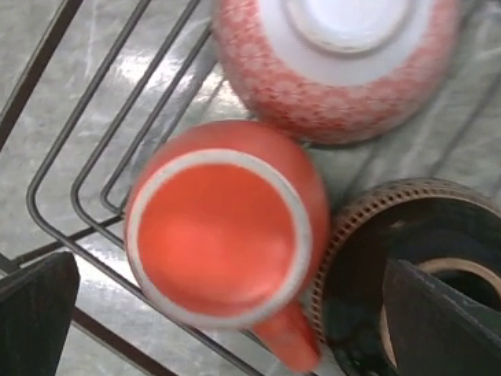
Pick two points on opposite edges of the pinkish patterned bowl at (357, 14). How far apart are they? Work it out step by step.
Actual span: about 10.2 cm
Opposite edges: (214, 14), (457, 14)
Span in pixels = 457 - 214 = 243 px
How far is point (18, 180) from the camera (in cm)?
30.2
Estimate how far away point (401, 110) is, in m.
0.237
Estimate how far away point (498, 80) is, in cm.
28.0
